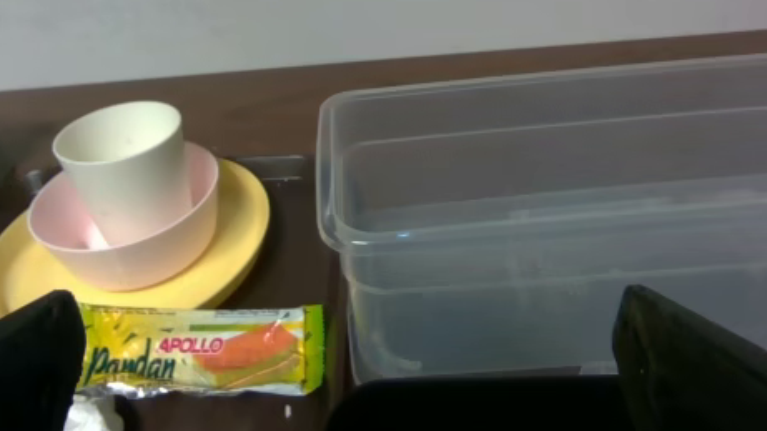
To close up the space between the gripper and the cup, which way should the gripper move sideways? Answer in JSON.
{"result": "left"}
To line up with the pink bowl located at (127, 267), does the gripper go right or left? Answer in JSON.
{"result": "left"}
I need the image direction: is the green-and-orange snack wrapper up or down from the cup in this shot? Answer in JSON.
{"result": "down"}
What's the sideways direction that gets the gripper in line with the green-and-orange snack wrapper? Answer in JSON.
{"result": "left"}
